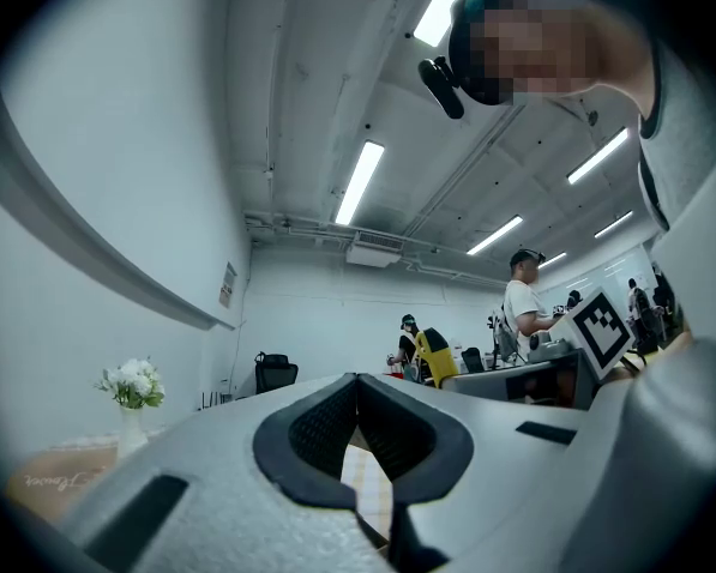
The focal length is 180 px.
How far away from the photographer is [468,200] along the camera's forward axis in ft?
9.998

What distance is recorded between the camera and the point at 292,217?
8.268 feet

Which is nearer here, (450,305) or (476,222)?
(476,222)

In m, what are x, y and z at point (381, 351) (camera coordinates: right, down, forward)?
(0.460, 1.256, 3.333)

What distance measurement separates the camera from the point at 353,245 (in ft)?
10.341

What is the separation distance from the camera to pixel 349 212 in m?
2.264

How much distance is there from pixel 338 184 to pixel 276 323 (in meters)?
2.465

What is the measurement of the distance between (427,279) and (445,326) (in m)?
1.223

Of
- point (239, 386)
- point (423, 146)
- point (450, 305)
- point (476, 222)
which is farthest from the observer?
point (450, 305)

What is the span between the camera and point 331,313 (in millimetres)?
3269

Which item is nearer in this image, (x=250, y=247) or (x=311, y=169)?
(x=311, y=169)

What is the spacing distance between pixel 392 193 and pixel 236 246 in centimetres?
258.1

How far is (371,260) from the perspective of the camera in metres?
3.542

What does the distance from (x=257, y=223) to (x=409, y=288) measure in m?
3.329

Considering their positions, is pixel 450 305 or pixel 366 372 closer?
pixel 366 372

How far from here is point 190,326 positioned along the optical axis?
1.445m

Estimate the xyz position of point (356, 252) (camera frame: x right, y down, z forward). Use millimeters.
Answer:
(-22, -628, 3257)

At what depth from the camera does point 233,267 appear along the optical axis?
2.282 metres

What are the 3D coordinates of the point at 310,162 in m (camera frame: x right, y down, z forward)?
(-0.623, -1.623, 2.035)

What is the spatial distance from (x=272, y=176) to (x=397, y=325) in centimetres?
330.7

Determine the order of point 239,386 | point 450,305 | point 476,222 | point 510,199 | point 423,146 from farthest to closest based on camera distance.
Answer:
point 450,305, point 476,222, point 510,199, point 239,386, point 423,146

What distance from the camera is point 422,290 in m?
4.159

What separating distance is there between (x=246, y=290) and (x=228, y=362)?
4.087ft
